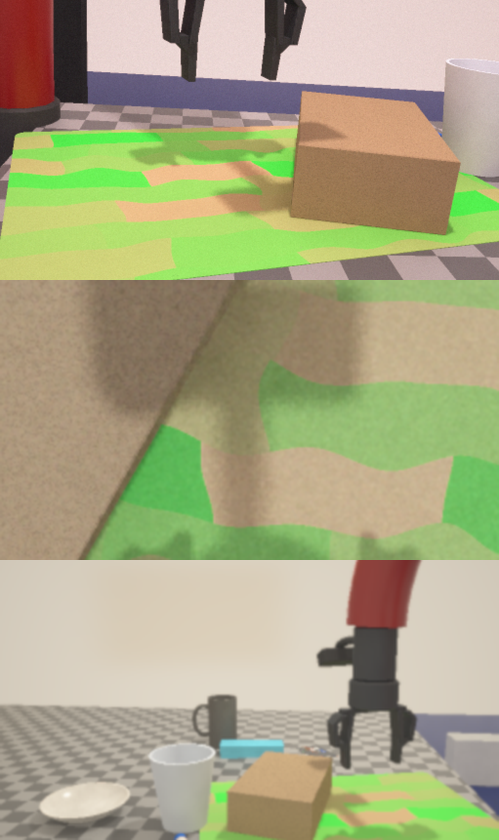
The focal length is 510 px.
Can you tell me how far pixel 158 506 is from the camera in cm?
24.0

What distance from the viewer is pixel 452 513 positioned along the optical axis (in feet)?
0.760

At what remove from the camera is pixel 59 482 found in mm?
172

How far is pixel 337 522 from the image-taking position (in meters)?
0.237

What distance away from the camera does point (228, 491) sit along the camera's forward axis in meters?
0.236
